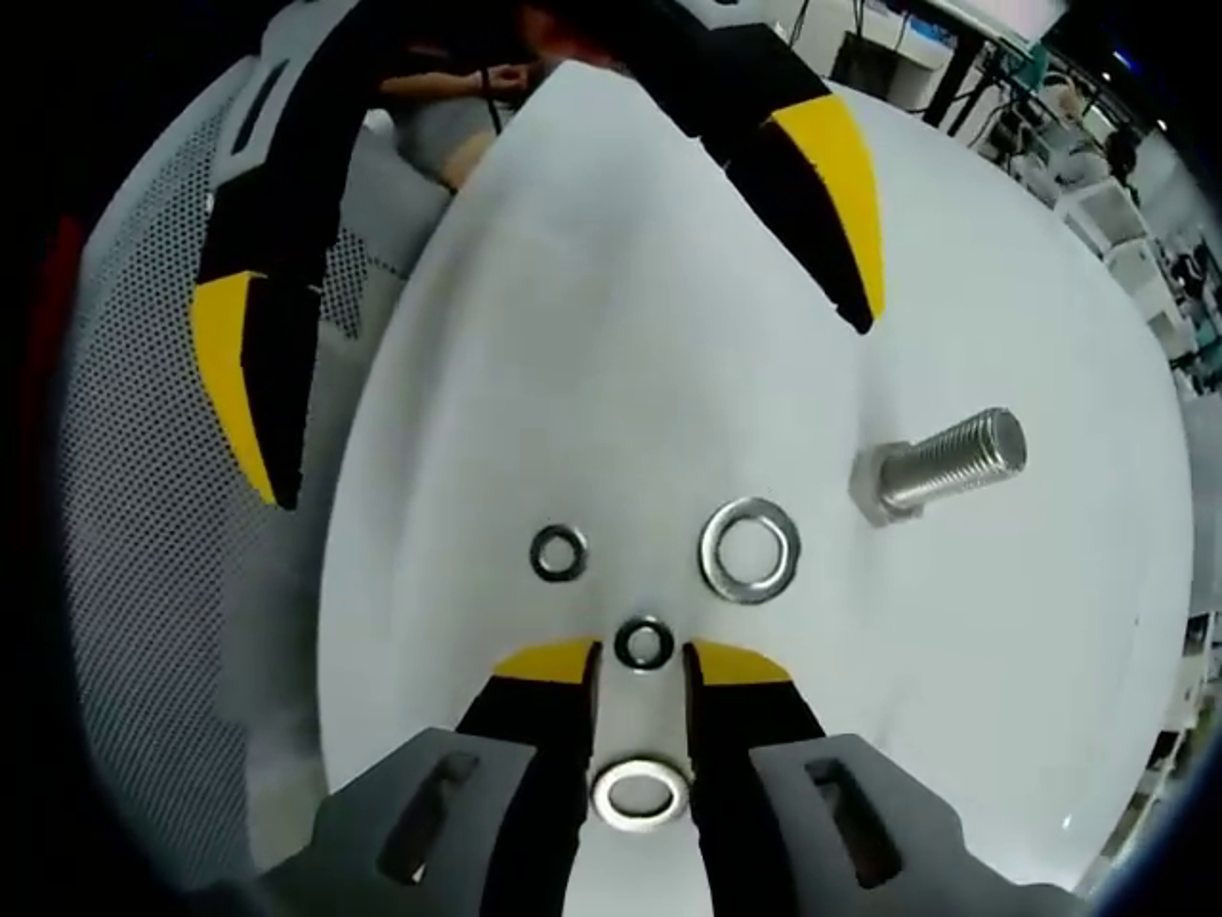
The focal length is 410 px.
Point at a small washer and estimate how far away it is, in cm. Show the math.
Pixel: (554, 533)
Edges: (558, 524), (558, 581)
Size in the image = 581 - 524 = 57 px
True size ≈ 1.9 cm
Depth = focal length × true size / size in the image = 410 × 1.9 / 57 = 13.7 cm
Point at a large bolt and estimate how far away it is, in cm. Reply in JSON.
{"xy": [898, 478], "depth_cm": 11.0}
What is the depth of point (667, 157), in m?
0.171
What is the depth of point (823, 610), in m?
0.122
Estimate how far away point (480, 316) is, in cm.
14.9
